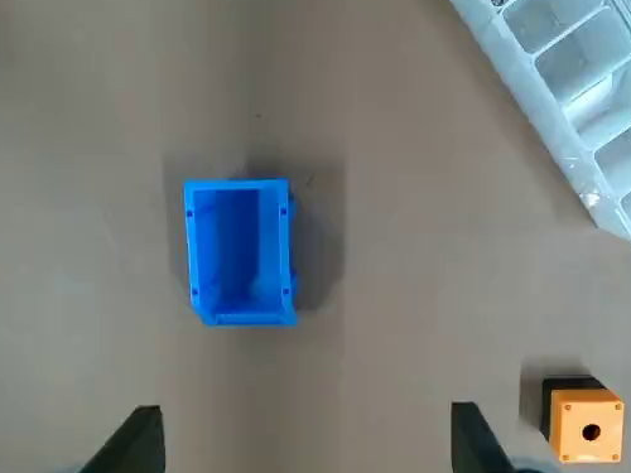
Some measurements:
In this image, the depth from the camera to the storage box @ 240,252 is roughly 62 cm.
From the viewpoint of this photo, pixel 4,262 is 65 cm away.
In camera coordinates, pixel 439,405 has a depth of 63 cm.
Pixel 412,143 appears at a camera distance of 58 cm.
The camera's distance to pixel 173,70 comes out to 59 cm.
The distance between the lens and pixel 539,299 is 60 cm.
